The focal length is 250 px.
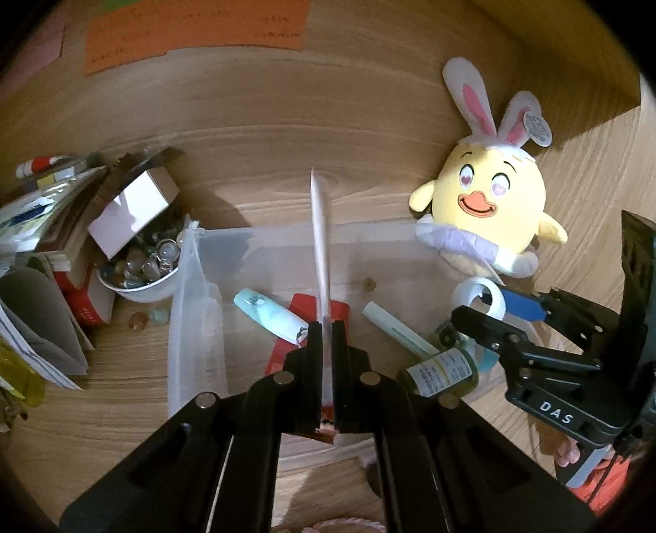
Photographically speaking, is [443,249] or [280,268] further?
[443,249]

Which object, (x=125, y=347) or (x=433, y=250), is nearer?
(x=125, y=347)

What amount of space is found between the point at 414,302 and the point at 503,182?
6.66 inches

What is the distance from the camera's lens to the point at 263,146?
0.737ft

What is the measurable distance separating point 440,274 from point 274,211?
0.206 m

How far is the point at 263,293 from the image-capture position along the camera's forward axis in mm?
230

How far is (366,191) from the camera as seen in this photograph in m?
0.314

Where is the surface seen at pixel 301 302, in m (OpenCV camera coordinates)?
(-0.024, 0.035, 0.227)

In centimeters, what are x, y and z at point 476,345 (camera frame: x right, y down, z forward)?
(12.8, 6.9, 18.2)

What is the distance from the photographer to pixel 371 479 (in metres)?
0.128

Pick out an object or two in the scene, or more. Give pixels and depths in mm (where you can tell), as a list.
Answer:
- slim pinkish tube (321, 238)
- bin (193, 287): 156 mm
- teal pen (267, 314): 195 mm
- green bottle (445, 371): 147 mm

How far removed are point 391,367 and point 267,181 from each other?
221 mm

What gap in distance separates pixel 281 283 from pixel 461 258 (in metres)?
0.188

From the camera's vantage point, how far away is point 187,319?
12.9 centimetres

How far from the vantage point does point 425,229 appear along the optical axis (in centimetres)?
23.6

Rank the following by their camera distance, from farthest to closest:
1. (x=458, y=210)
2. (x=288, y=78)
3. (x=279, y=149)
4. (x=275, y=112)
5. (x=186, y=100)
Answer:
1. (x=458, y=210)
2. (x=279, y=149)
3. (x=275, y=112)
4. (x=288, y=78)
5. (x=186, y=100)

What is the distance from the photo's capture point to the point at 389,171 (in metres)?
0.305

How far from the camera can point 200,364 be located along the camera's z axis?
0.133m
